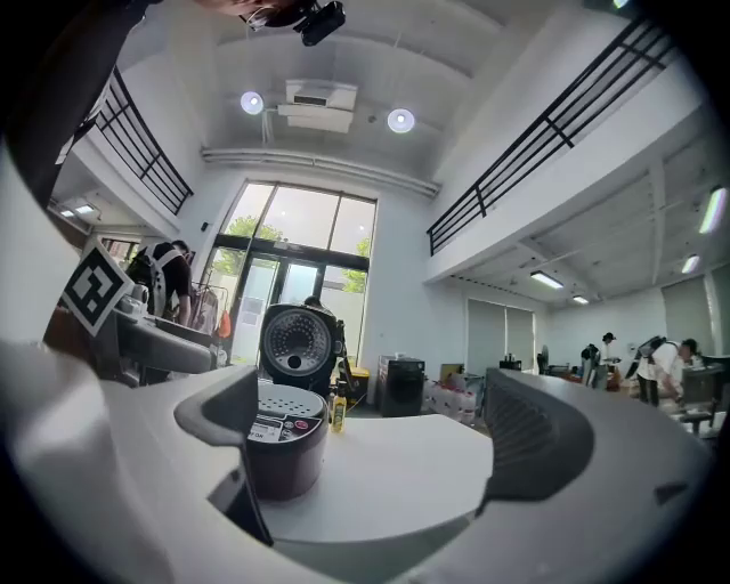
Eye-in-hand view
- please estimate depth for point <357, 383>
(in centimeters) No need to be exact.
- Around 247 cm
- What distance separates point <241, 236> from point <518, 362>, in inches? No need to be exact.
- Around 268 in
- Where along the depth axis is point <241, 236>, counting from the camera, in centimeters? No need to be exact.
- Around 318 cm
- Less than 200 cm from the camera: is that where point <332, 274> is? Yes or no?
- No
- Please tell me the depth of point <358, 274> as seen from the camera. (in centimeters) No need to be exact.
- Around 360 cm
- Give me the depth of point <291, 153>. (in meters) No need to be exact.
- Around 3.12 m
